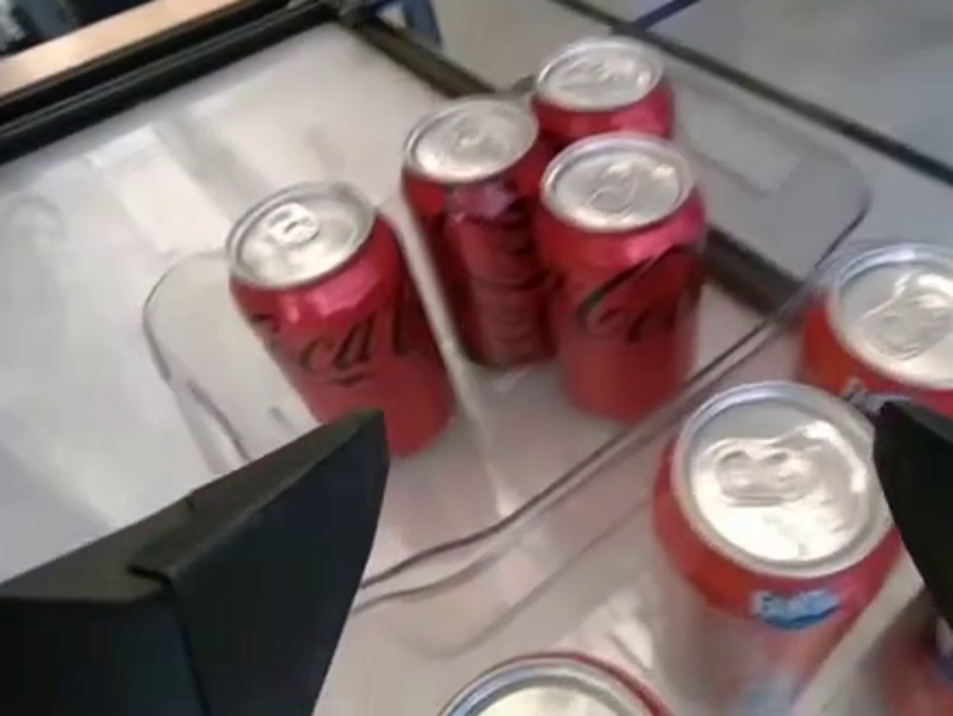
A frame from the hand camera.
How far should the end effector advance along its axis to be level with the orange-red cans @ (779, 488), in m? 0.059 m
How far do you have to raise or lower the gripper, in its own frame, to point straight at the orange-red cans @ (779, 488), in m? down 0.048 m
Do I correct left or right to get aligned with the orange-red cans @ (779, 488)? right
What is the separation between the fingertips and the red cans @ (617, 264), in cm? 14.3 cm
